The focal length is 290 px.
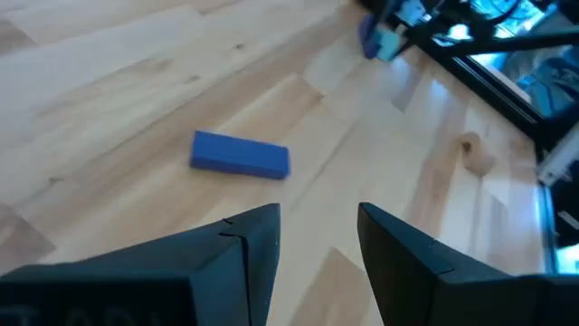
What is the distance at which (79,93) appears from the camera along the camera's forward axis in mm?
209

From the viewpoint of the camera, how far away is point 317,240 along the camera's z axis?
0.228 m

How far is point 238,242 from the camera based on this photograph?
6.8 centimetres

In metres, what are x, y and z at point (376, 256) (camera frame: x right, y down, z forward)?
(0.025, 0.027, 0.086)

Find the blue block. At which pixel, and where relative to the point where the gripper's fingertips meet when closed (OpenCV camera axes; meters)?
[240, 154], offset (-0.049, -0.028, 0.112)

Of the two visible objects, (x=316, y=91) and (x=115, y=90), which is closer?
(x=115, y=90)

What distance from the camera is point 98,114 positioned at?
0.206 meters

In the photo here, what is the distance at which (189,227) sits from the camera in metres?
0.193

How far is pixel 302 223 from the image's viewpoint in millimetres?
230

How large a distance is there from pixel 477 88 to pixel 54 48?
1.931 ft

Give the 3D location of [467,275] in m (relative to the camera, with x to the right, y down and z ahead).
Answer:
(0.034, 0.021, 0.057)

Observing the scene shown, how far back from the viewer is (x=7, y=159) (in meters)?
0.169

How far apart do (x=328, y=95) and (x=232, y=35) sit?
0.124 meters

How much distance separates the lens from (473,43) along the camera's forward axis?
0.482 meters

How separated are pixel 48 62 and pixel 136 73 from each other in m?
0.057

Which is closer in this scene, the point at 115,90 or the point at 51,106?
the point at 51,106

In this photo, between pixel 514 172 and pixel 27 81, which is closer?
pixel 27 81

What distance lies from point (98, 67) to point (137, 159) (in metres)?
0.089

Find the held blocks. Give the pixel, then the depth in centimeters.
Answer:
(380, 41), 40.0 centimeters
